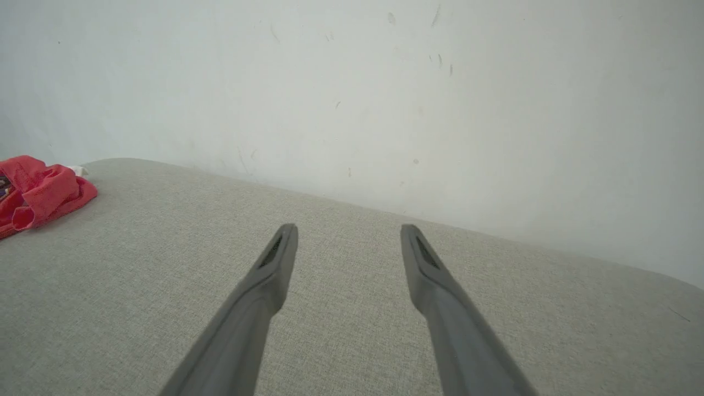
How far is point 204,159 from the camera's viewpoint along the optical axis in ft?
2.203

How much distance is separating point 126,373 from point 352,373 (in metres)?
0.161

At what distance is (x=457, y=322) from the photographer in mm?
64

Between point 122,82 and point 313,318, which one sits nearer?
point 313,318

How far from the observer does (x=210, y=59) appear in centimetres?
52.8

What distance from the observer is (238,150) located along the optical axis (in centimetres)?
62.0

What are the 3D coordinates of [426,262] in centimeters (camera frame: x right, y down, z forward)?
(2.4, 2.1, 8.5)

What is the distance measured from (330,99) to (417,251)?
1.451 feet

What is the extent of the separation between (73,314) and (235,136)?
44.7 cm

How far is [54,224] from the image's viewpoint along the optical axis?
327 mm

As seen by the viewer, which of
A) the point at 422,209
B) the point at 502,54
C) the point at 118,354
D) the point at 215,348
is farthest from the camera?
the point at 422,209

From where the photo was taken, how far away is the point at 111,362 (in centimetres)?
19.2

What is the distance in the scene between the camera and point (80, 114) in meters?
0.756

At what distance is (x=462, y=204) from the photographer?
1.620 feet

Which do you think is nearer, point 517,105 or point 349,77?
point 517,105

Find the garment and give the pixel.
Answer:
(38, 193)

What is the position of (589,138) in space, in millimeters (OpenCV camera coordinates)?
(344, -82, 378)

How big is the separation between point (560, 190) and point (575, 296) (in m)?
0.208
